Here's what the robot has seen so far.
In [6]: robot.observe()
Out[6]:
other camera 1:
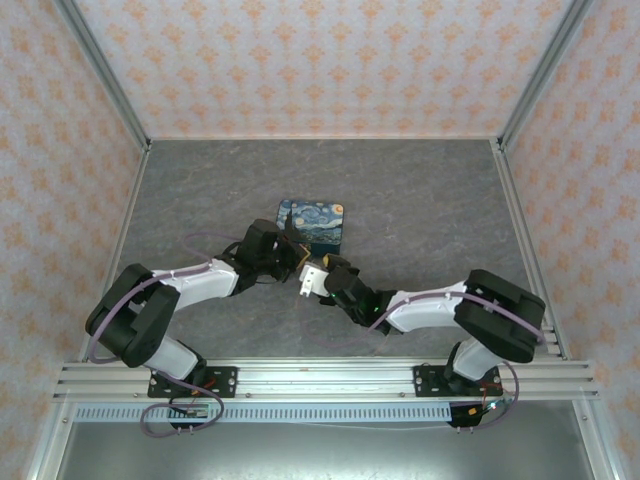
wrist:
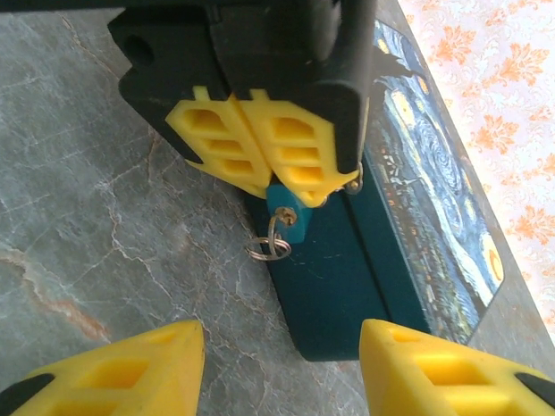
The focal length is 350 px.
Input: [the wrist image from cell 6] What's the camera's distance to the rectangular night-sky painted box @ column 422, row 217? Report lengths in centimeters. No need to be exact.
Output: 16 cm
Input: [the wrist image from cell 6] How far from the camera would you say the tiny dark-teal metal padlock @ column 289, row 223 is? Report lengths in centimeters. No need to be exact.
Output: 12 cm
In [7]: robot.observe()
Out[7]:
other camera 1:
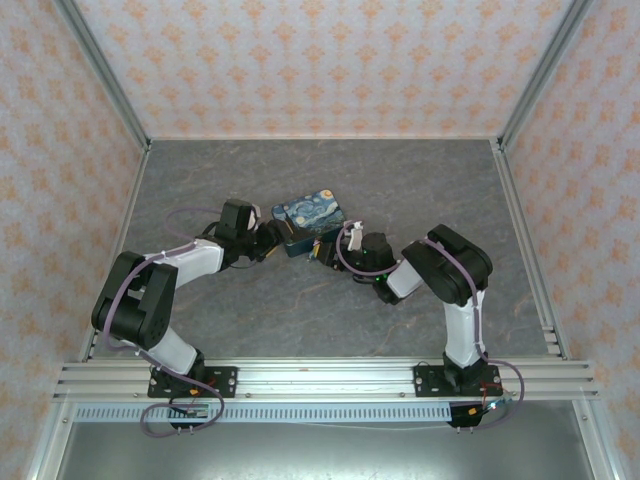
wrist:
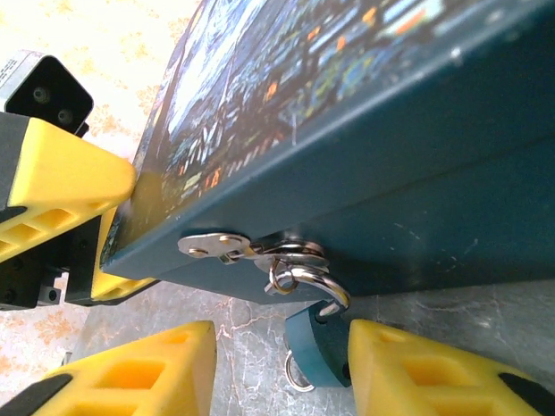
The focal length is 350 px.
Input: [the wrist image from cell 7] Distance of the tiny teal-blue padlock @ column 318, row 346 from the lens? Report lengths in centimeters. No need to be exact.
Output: 11 cm
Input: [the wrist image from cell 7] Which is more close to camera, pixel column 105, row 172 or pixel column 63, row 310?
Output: Pixel column 105, row 172
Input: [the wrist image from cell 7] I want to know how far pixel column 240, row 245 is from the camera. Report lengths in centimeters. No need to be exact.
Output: 8 cm
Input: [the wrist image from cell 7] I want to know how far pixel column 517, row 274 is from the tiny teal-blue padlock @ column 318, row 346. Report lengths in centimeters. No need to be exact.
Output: 6 cm
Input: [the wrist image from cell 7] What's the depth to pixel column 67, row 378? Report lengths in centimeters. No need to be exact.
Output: 6 cm
